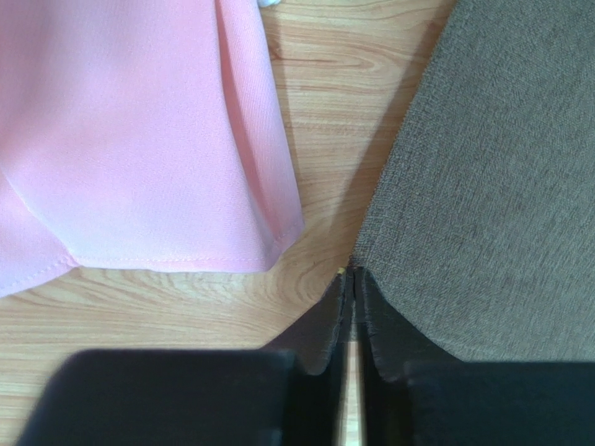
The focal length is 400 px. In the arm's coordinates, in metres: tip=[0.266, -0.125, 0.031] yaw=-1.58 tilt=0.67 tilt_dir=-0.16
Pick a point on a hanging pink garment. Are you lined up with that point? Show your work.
Hanging pink garment: at (94, 139)
Spot straight below the gripper: (348, 258)
Gap right in the picture ≈ -0.085 m
Gap up in the picture ≈ 0.049 m
Picture right, in the arm's axes = (cos(yaw), sin(yaw)) = (cos(-1.58), sin(-1.58)) = (-0.009, -1.000)
Picture up, in the arm's axes = (-sin(yaw), cos(yaw)) = (1.000, -0.009)
Move = gap right × picture right + gap up × picture up = -0.085 × (-0.009, -1.000) + 0.049 × (1.000, -0.009) = (0.050, 0.085) m
Goal = tip + move = (0.266, -0.125) + (0.050, 0.085) = (0.316, -0.040) m
Distance to move = √(0.050² + 0.085²) = 0.099 m
Lined up (within 0.02 m)? 0.099 ≥ 0.02, so no
